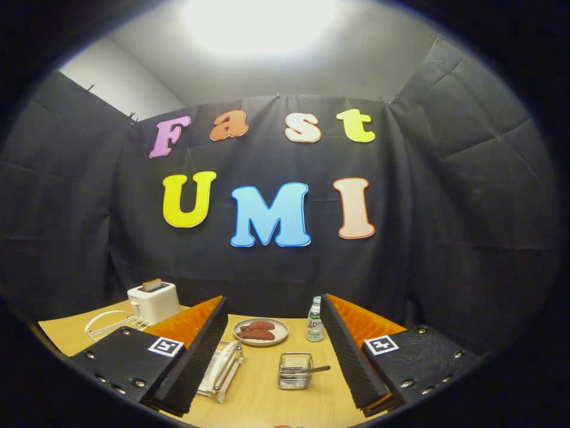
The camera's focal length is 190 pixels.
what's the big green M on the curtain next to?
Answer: The M is blue, not green; it's between the U and the I.
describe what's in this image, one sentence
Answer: A fisheye view of a gripper with black and orange fingers over a wooden table holding various kitchen items, with colorful letters on a black curtain behind.
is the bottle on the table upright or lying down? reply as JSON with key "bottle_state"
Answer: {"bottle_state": "upright"}
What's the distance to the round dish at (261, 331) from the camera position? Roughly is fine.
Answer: ~542 mm
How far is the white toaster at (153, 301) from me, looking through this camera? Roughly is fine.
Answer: ~503 mm
